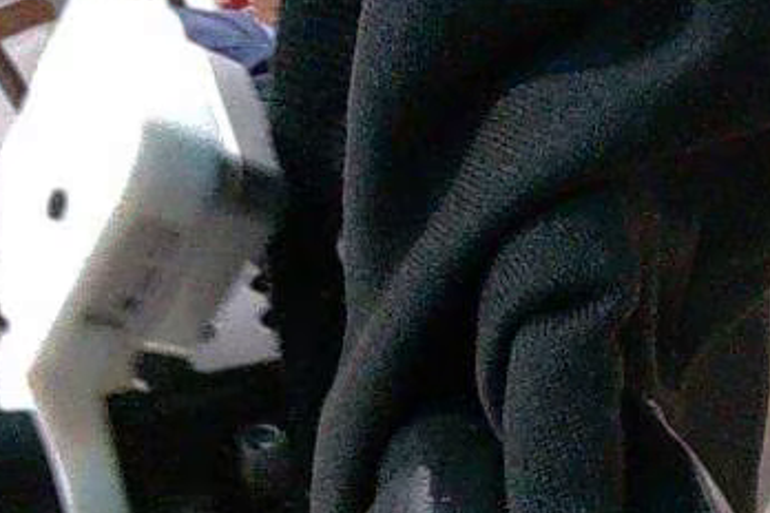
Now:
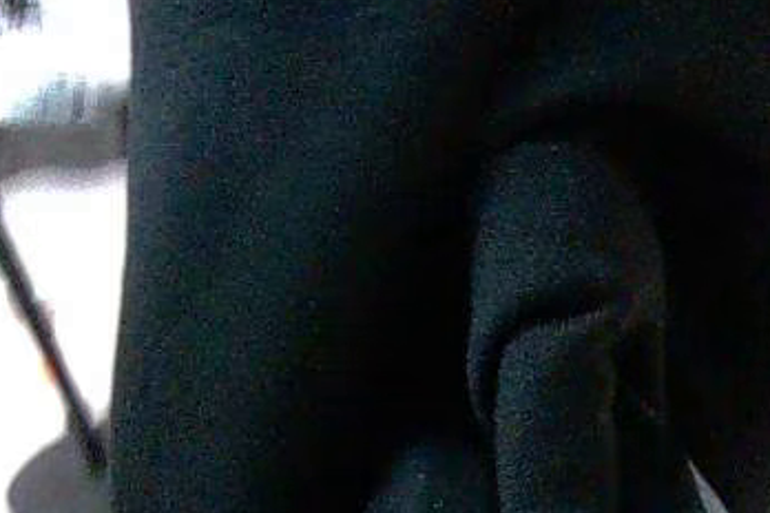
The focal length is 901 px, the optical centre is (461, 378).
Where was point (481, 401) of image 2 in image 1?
on the gripper
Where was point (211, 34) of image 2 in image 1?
moved
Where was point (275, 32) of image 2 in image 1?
moved
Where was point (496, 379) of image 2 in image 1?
on the gripper
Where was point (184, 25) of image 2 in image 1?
moved
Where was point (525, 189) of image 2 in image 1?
moved
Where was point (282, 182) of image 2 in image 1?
moved
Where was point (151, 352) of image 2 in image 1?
moved
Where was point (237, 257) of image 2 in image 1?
moved
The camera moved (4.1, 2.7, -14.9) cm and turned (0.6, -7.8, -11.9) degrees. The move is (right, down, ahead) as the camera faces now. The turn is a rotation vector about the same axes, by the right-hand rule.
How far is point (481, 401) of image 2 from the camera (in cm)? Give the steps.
In image 1: it moves with the camera, so can't triangulate
Estimated depth: about 7.1 cm
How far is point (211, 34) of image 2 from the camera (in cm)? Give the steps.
In image 1: it moved, so can't triangulate
Estimated depth: about 8.2 cm
